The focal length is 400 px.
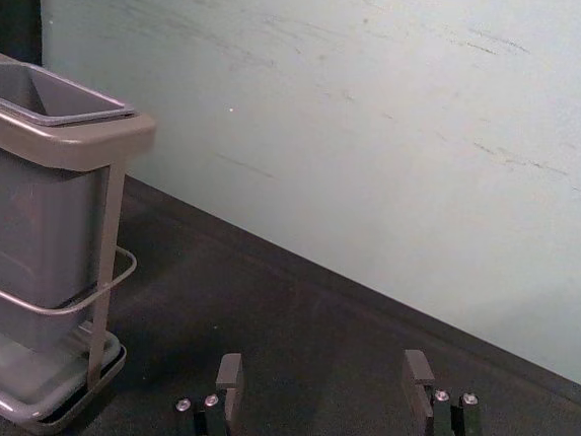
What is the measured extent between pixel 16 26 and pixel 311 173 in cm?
61.5

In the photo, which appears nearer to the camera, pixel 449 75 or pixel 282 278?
pixel 282 278

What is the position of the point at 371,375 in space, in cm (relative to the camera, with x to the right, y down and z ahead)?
(6.5, 12.7, 31.9)

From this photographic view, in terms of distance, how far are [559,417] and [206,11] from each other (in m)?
0.732

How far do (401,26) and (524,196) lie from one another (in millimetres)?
324

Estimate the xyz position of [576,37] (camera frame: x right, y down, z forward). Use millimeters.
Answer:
(385, -244, 527)

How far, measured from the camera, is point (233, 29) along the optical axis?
676mm

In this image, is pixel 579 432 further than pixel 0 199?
Yes

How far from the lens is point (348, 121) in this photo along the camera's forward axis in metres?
0.668

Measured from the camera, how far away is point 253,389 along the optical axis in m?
0.274

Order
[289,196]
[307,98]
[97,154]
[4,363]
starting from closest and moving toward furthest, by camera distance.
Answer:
[97,154], [4,363], [307,98], [289,196]

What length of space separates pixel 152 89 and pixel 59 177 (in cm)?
68.0

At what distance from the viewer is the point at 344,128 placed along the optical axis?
67.4cm

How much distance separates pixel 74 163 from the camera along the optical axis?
140 mm

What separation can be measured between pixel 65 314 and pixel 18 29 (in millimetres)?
793

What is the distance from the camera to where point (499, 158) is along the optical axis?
61.1 cm

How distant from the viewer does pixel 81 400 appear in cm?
22.2

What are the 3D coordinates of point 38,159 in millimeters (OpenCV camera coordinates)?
(-86, -20, 136)

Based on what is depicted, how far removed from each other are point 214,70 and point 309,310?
51.5cm

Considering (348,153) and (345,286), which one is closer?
(345,286)

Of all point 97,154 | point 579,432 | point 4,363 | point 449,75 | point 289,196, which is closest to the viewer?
point 97,154

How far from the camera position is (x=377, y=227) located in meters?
0.718

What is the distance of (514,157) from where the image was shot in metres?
0.603
